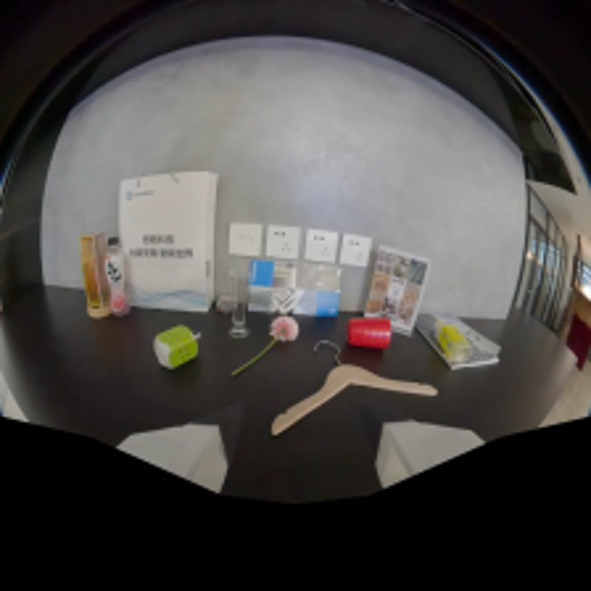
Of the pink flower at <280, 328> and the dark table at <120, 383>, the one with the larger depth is the pink flower.
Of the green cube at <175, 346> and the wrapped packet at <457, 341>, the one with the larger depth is the wrapped packet.
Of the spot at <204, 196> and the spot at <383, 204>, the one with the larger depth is the spot at <383, 204>.
